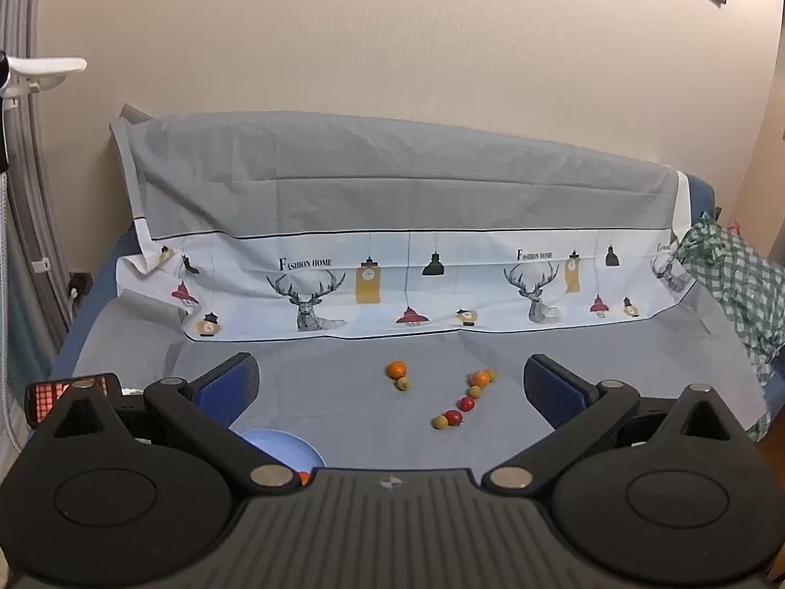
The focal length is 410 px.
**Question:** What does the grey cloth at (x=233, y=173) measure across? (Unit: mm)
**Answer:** about 256 mm

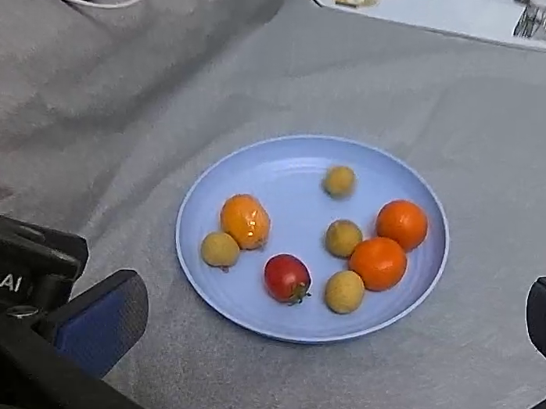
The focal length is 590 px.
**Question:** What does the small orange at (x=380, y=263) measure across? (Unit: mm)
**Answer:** about 33 mm

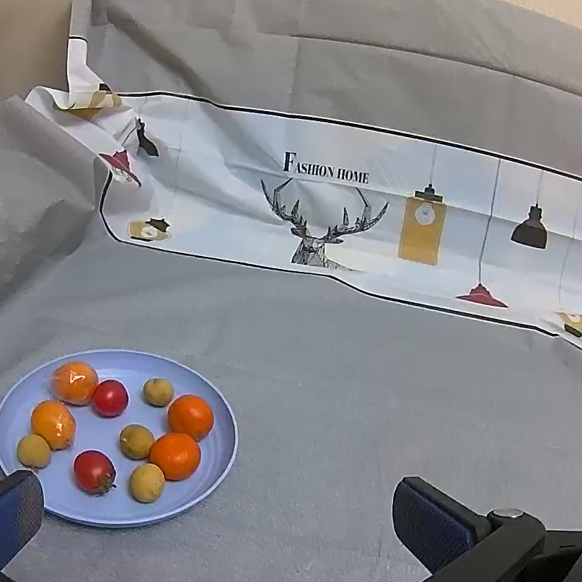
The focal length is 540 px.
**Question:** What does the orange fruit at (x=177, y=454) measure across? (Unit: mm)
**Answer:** about 33 mm

